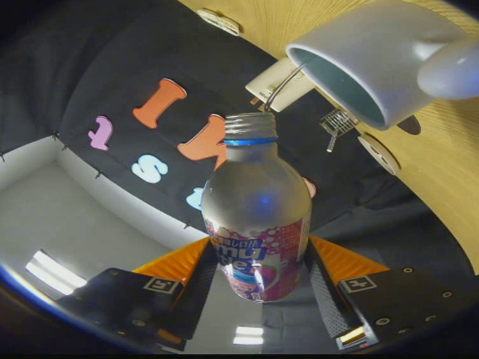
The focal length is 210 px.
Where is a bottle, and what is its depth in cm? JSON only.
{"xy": [256, 200], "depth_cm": 9.9}
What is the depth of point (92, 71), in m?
0.674
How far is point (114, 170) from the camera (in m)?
1.017
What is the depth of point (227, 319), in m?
1.613
